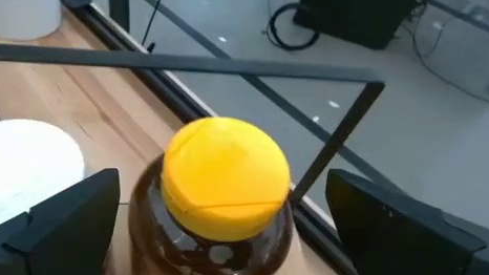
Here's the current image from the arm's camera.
Robot, how far are your fingertips from the yellow-capped amber bottle @ (212, 220)?
19 millimeters.
